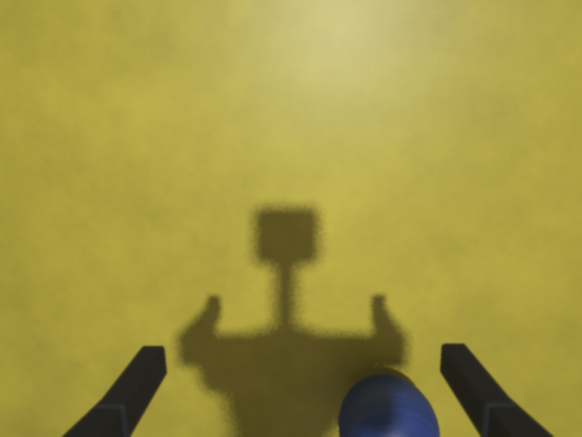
how far away is the ball seen at (386,409) from the camera in this shot
Options: 10.9 centimeters | 22.3 centimeters
22.3 centimeters
how far away is the point at (519,145) from the camera in this shot
Options: 12.4 centimeters | 22.0 centimeters
22.0 centimeters
how far away is the point at (20,319) from the camera in this shot
Options: 28.3 centimeters | 15.8 centimeters
28.3 centimeters
how far away is the point at (5,210) from the camera in this shot
Options: 25.8 centimeters | 37.8 centimeters
25.8 centimeters
how far away is the point at (324,344) from the camera in this shot
Options: 26.9 centimeters | 7.3 centimeters | 14.0 centimeters
26.9 centimeters
